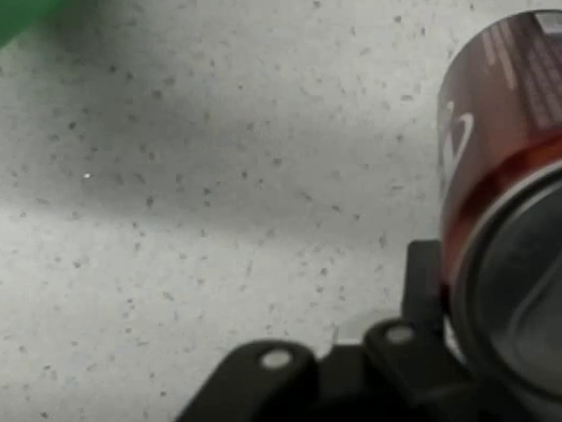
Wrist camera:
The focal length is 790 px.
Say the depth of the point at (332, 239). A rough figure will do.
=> 277 millimeters.
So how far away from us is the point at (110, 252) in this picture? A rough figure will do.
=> 294 millimeters.
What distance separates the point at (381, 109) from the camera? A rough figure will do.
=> 254 millimeters.
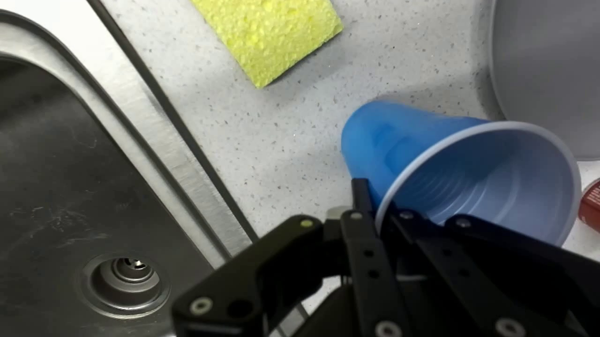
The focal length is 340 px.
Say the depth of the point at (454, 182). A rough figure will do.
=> 206 millimeters.
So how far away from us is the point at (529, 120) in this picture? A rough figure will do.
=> 286 millimeters.
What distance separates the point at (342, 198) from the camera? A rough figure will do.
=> 296 millimeters.
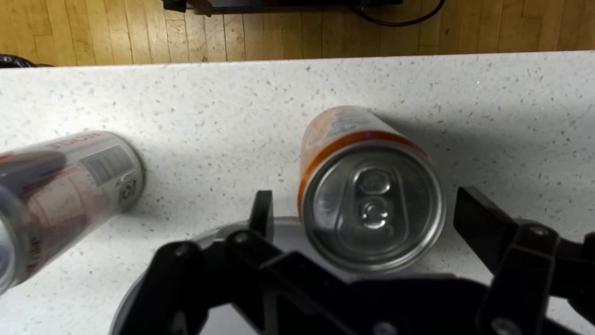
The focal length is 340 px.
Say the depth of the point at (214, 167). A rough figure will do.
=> 235 millimeters.
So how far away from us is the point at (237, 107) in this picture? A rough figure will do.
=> 224 millimeters.
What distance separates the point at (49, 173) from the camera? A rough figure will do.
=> 161 millimeters.
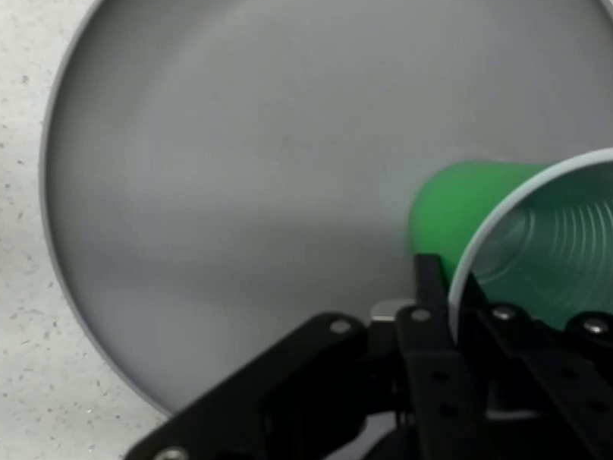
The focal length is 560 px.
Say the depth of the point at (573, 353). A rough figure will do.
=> 104 millimeters.
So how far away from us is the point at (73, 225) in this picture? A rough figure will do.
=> 251 millimeters.
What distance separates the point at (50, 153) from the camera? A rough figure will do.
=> 242 millimeters.
